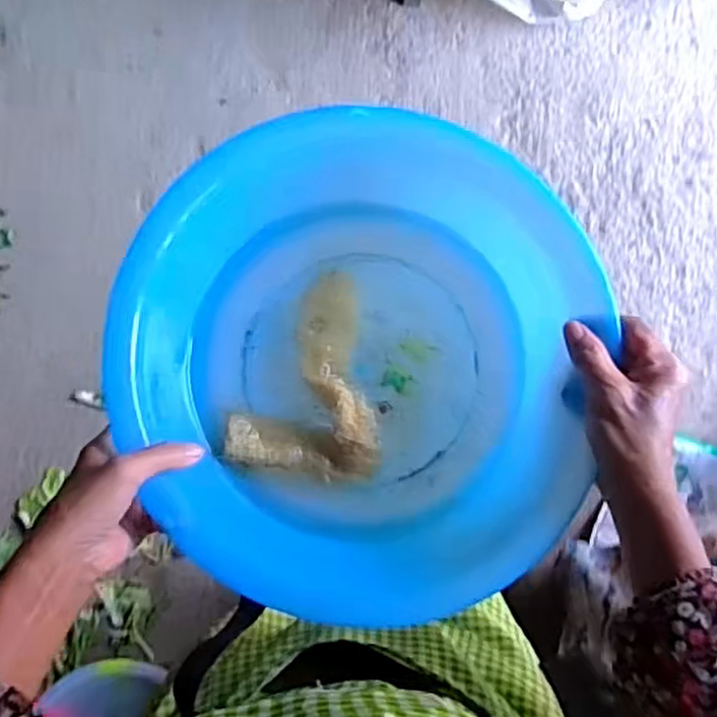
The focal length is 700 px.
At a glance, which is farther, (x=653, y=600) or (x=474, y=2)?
(x=474, y=2)

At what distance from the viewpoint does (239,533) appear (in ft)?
1.591

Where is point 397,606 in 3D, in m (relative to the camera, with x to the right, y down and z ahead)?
(0.026, 0.167, 0.474)

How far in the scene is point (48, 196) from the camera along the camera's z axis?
1334mm

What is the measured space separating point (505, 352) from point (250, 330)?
0.673 ft

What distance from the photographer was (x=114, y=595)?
1268mm

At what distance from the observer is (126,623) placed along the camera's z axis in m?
1.263

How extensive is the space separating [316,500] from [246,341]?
0.136 meters

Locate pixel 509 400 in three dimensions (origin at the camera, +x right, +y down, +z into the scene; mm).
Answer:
(121, 34, 564)

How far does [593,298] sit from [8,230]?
1.171 metres

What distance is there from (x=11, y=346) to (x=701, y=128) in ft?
4.606

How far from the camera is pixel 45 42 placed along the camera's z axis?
1377 millimetres

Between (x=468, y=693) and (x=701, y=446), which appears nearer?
(x=468, y=693)

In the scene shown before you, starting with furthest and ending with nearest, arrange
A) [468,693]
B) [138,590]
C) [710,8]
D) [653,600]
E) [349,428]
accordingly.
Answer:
[710,8]
[138,590]
[349,428]
[468,693]
[653,600]

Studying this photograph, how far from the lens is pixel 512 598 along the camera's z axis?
4.278ft

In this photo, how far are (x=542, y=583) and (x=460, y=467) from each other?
82.8 cm

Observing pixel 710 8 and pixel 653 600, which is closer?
pixel 653 600

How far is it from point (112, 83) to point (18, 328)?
51.0 cm

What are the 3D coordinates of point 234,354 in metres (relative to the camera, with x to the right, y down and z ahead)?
(-0.098, -0.003, 0.554)

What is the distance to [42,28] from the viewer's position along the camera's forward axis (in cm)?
138.1

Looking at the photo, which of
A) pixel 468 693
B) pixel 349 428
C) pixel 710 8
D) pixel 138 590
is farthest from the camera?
pixel 710 8

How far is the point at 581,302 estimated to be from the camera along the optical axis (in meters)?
0.498

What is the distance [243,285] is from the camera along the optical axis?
544 millimetres
